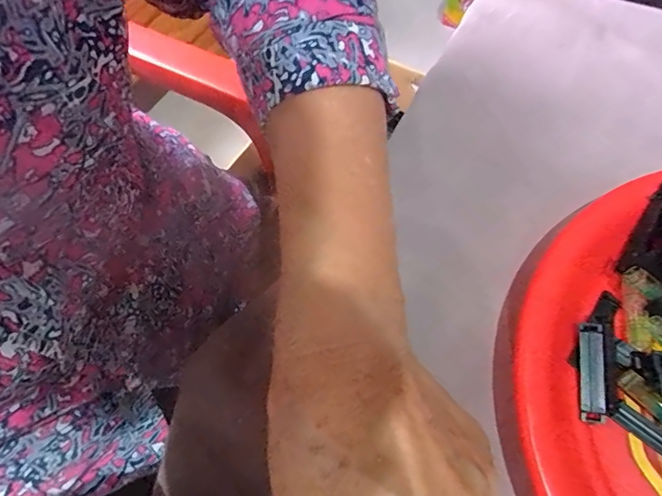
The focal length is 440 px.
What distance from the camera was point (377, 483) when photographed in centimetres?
13.2

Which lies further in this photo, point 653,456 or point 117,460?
point 117,460

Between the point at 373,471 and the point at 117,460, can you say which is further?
the point at 117,460

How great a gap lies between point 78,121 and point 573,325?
24.5cm

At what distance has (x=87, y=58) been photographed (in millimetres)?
173

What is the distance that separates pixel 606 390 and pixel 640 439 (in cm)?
2.4

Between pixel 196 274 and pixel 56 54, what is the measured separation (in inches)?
6.87

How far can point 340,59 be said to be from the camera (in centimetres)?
18.3

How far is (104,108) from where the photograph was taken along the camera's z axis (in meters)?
0.188

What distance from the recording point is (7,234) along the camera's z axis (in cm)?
17.2

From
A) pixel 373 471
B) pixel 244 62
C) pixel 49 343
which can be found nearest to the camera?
pixel 373 471

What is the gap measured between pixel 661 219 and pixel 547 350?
3.50 inches

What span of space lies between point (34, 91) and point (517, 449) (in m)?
0.233

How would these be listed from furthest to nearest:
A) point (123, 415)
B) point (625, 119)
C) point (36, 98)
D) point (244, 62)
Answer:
point (625, 119) → point (123, 415) → point (244, 62) → point (36, 98)

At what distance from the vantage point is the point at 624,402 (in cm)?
20.8

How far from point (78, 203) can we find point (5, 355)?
0.231 ft

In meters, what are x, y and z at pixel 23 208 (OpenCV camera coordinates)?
(-0.120, -0.015, 0.172)

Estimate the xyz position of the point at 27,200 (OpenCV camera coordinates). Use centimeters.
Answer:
(-11.8, -1.8, 17.2)

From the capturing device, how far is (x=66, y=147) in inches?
6.84

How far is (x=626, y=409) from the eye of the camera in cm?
20.6

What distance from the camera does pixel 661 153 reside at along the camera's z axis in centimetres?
30.7

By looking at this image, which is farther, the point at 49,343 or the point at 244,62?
the point at 244,62

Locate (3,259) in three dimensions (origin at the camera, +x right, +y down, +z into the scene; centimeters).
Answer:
(-13.3, 0.5, 17.9)
